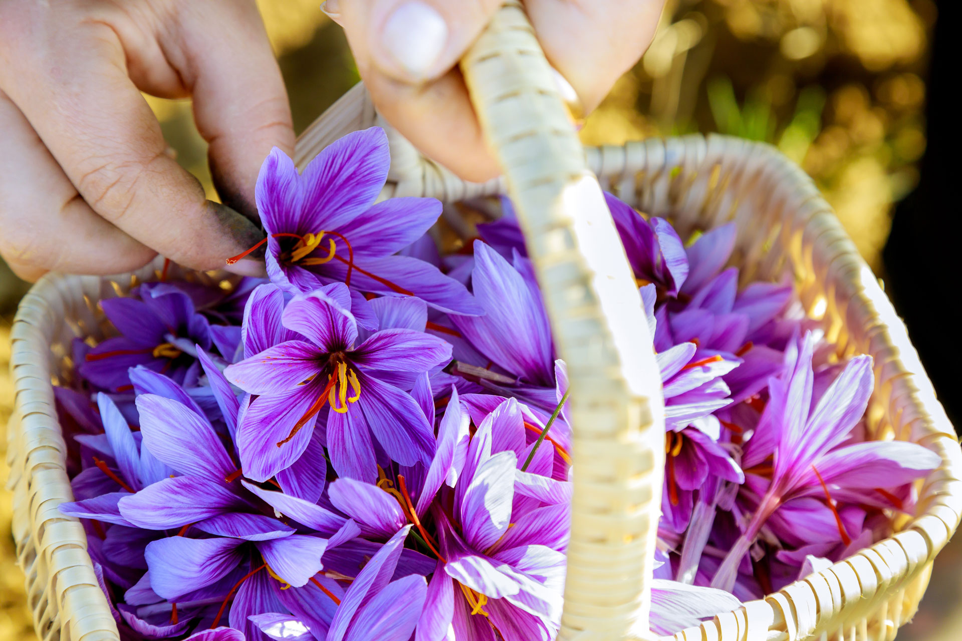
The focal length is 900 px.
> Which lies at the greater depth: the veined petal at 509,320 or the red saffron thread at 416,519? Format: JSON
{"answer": "veined petal"}
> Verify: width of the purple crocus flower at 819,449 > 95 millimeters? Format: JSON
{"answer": false}
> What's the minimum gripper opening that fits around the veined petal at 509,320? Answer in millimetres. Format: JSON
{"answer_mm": 20}
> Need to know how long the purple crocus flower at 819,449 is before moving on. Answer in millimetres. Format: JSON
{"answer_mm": 66}
